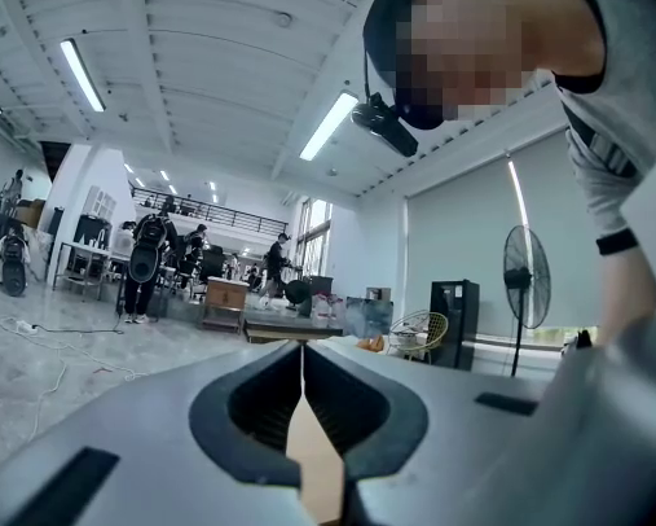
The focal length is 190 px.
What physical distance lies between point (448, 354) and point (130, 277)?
360.2 cm

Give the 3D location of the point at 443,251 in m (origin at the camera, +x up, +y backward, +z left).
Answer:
(0.129, -2.668, -1.667)

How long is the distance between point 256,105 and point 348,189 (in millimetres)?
2427

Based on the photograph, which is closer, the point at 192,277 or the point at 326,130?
the point at 326,130

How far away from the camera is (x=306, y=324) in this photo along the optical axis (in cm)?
319.3

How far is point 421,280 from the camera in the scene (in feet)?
9.643

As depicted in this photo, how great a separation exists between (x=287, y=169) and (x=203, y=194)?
485.3 cm

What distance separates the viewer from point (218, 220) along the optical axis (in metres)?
6.353

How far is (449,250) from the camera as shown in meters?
2.583

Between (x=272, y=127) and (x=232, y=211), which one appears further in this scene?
(x=232, y=211)

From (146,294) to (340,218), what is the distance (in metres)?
4.209

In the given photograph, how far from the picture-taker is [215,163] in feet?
8.991

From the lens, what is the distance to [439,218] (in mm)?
2748

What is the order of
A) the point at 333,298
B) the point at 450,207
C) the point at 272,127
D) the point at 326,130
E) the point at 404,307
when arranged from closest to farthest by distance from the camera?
the point at 326,130 < the point at 272,127 < the point at 450,207 < the point at 404,307 < the point at 333,298

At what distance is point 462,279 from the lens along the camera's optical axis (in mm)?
2388

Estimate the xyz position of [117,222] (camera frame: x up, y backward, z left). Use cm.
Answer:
(95.9, -338.1, 568.9)

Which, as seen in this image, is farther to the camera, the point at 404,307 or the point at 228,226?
the point at 228,226

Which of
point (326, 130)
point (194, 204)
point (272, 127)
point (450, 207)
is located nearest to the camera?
point (326, 130)

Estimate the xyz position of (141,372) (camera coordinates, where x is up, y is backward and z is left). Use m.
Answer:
(-0.847, -0.937, 1.285)

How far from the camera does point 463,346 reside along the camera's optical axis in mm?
1667

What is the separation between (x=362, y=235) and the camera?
3.949m

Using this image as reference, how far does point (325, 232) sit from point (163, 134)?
15.037 feet

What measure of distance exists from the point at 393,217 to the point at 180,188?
7229 millimetres
